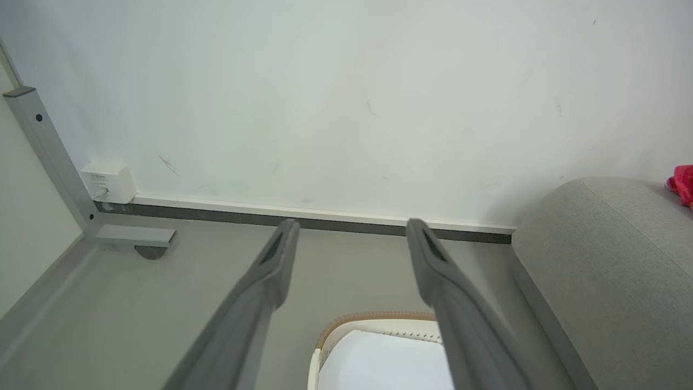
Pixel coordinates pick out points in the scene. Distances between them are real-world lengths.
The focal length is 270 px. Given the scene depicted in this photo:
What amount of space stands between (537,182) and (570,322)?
37.1 cm

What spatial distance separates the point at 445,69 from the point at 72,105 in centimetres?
79.8

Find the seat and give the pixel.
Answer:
(612, 260)

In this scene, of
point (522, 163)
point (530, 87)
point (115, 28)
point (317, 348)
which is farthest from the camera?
point (522, 163)

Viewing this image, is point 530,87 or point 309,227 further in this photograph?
point 309,227

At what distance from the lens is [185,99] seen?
561 mm

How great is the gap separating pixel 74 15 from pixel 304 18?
16.70 inches

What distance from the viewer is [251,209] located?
0.724 m

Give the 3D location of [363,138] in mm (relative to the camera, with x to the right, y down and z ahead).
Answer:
(41, -132, 625)

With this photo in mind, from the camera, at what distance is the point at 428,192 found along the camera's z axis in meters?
0.721

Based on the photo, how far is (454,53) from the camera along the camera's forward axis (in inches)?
20.69

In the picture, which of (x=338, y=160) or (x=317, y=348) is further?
(x=338, y=160)

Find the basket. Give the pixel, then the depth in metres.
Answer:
(379, 326), 0.434 metres

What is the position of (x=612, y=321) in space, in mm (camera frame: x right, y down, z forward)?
(444, 211, 409)

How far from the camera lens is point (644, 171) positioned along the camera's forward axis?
2.288 ft

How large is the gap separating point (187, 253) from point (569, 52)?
960 mm

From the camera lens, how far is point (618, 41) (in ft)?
1.686

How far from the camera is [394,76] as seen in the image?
550 mm

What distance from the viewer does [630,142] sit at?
0.646 meters
